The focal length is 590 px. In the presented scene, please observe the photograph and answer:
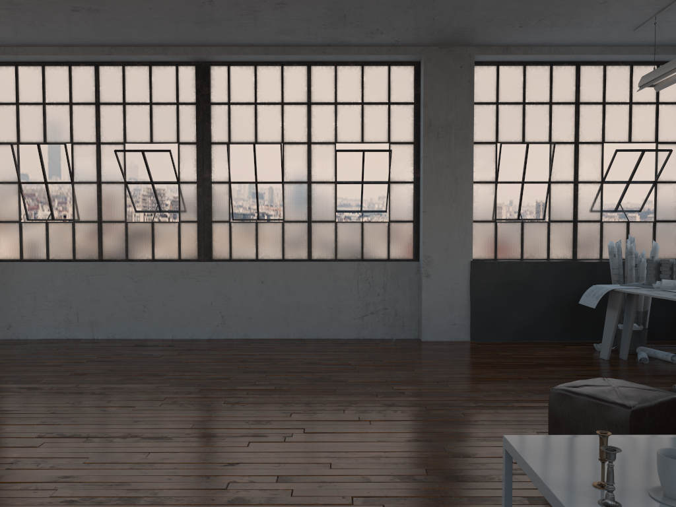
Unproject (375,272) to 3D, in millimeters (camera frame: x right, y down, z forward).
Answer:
(436, 29, 6728)

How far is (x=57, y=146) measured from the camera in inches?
260

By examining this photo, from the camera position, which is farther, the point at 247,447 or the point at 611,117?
the point at 611,117

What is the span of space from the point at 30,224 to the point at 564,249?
619 cm

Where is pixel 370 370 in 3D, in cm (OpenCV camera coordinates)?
(28, 87, 510)

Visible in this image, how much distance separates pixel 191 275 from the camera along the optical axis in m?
6.73

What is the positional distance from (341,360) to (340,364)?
0.55 ft

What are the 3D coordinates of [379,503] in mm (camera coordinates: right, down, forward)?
(176, 995, 2492)

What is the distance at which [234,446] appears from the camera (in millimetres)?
3180

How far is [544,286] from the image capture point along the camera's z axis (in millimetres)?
6542

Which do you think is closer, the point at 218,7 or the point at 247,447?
the point at 247,447

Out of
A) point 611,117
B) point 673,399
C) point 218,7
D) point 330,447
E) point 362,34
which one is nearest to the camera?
point 673,399

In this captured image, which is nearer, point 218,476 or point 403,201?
point 218,476

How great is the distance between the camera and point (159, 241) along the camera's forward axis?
22.3 ft

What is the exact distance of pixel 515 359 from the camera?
5.55m

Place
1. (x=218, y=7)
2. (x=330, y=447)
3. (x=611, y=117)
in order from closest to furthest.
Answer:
(x=330, y=447), (x=218, y=7), (x=611, y=117)

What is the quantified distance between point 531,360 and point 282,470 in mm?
3398

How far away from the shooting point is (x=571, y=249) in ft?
22.3

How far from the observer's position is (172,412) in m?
3.83

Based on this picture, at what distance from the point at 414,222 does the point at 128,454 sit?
4448mm

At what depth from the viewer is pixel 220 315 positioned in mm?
6750

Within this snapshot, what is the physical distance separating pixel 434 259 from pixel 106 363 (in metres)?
3.54

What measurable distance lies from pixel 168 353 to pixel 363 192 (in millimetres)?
2839
